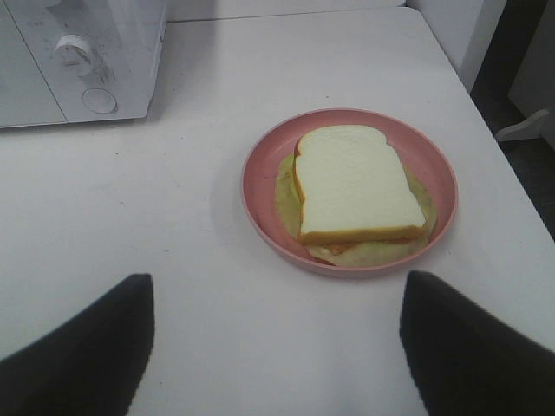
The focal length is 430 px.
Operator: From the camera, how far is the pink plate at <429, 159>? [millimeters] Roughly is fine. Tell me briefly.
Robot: Maybe 452mm.
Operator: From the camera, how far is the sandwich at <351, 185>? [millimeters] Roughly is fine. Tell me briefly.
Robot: Maybe 398mm.
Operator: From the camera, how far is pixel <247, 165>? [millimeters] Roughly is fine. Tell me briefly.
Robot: Maybe 440mm.
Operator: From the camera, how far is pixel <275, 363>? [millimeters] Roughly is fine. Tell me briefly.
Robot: Maybe 347mm.
